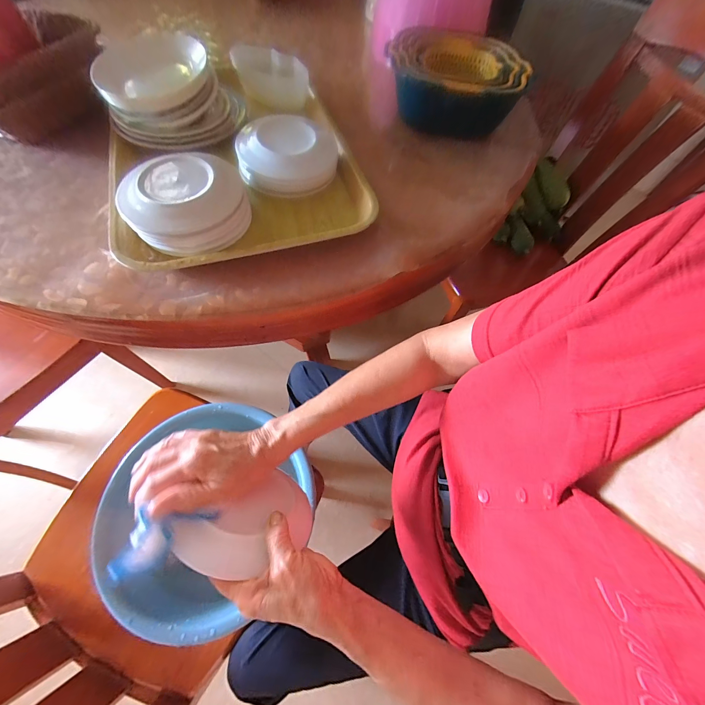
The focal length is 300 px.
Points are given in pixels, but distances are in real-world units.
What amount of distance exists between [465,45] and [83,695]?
1.231 m

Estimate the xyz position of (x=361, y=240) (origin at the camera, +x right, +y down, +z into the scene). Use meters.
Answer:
(0.012, -0.151, 0.401)

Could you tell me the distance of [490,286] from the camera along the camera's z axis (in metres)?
1.070

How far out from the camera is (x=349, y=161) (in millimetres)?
465

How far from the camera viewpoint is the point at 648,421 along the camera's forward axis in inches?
6.44

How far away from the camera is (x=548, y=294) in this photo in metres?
0.250

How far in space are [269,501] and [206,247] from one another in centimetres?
31.4

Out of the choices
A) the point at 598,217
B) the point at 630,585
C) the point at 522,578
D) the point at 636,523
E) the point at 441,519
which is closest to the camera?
the point at 630,585

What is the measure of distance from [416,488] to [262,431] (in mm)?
204

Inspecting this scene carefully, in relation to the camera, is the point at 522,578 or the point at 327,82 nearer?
the point at 522,578

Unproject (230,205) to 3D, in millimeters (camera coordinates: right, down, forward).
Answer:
(-158, -190, 382)

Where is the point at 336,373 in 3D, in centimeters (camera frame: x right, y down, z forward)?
(-3.5, 4.7, 65.3)

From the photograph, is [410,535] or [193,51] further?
[193,51]

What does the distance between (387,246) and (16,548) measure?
1.315m

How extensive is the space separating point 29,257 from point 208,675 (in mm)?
673

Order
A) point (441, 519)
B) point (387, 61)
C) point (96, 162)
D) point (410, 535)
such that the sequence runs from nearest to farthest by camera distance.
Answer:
1. point (441, 519)
2. point (410, 535)
3. point (96, 162)
4. point (387, 61)

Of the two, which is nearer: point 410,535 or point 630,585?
point 630,585

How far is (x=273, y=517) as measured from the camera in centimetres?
28.9

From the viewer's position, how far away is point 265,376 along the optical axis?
1179 millimetres

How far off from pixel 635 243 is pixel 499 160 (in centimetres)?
51.1

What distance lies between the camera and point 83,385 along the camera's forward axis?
1122 mm

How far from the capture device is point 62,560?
0.492 meters

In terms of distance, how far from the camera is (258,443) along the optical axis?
1.021 feet
